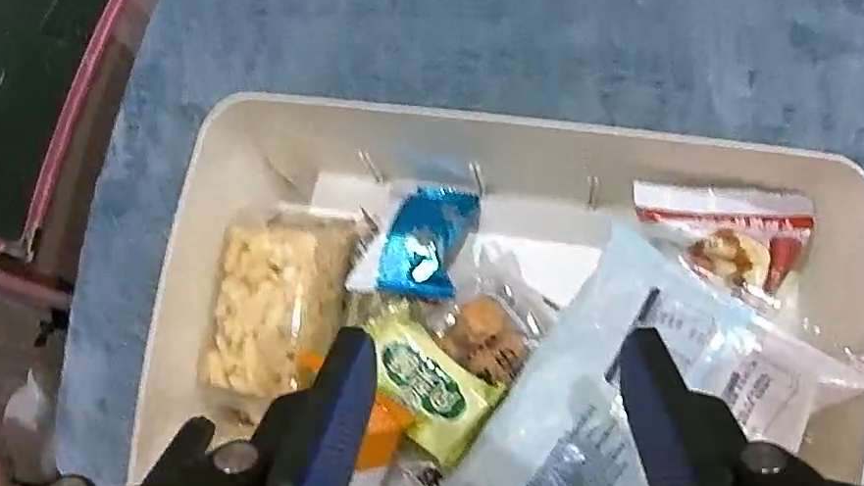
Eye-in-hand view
Does the blue foil pack at pixel x=423, y=246 measure more than 0.07 metres in width?

nope

The white tray at pixel x=859, y=324 stays put; if you carried the green pack at pixel x=432, y=383 there, would you move it right or left across the image?

right

The red-and-white pack at pixel x=732, y=231 doesn't move. Which direction in the frame, up or down, does the light blue pack at pixel x=575, y=432 have to travel to reach it?

up

In the camera view, which way is the green pack at pixel x=432, y=383 from the light blue pack at pixel x=575, y=432: left or right?

left

Which horizontal direction does the red-and-white pack at pixel x=732, y=231 take toward the green pack at pixel x=432, y=383 in this image, right or left?

left

Which side is the blue foil pack at pixel x=423, y=246 on compared to the white tray at pixel x=859, y=324 in the image, right or left?

left

In the frame, which way do you look from the blue foil pack at pixel x=423, y=246 to find the light blue pack at pixel x=575, y=432: down or up?

down

The white tray at pixel x=859, y=324 stays where it is. Does the red-and-white pack at pixel x=732, y=231 need to move up or down in the image to get there?

down

